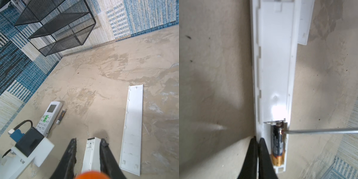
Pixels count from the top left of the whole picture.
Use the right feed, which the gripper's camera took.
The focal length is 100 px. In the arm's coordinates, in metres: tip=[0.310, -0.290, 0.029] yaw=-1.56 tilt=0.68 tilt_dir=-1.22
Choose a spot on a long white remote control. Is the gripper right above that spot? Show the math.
Long white remote control: pixel (274, 62)
Where the gripper would land: (248, 136)
Error right in the image ≈ 0.004 m
Error up in the image ≈ 0.071 m
Image right, in the arm's axes = (cos(yaw), sin(yaw)) = (cos(-1.56), sin(-1.56)) = (0.011, -1.000)
Image up, in the arm's axes = (-sin(yaw), cos(yaw)) = (1.000, 0.011)
Move = error right × image right + error up × image up = 0.004 × (0.011, -1.000) + 0.071 × (1.000, 0.011) = (0.071, -0.003) m
Target = tip + move = (0.310, -0.290) + (0.071, -0.003) = (0.381, -0.293) m
Distance to move = √(0.071² + (-0.003)²) = 0.071 m
Lined up (within 0.02 m)? 0.071 ≥ 0.02, so no
